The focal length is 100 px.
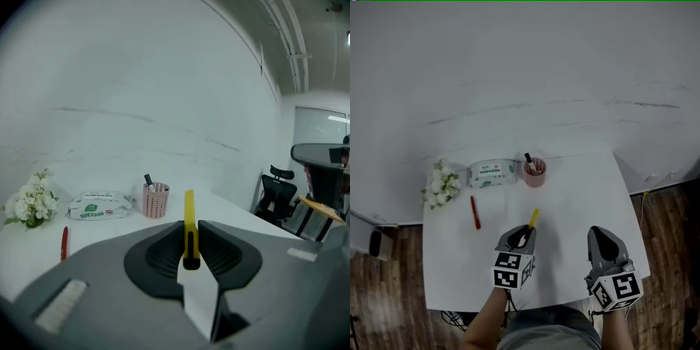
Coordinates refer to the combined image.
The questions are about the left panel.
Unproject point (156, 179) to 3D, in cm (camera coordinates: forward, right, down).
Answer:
(42.0, -7.7, 2.1)

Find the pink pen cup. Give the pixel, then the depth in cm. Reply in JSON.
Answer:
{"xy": [155, 200], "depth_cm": 30.5}

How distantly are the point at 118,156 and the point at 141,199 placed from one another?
184 millimetres

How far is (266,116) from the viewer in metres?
0.829

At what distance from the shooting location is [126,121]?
307mm

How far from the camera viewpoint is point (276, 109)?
40.44 inches

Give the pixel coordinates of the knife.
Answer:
(188, 221)

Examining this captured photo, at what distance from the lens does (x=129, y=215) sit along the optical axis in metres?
0.311

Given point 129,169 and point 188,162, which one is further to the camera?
point 188,162

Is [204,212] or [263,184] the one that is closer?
[204,212]

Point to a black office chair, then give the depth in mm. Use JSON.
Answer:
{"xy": [277, 194], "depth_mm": 1067}

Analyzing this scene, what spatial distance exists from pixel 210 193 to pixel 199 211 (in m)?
0.223

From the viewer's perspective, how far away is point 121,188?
35.9 centimetres

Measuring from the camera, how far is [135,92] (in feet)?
0.931

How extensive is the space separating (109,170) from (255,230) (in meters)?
0.570

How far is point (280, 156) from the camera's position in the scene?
1.436 metres

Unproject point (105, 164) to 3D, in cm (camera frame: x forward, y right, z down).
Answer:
(31.3, -22.9, -3.4)

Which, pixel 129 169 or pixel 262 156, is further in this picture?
pixel 262 156

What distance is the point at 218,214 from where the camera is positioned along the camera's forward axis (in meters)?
0.384

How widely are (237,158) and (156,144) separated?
2.000ft
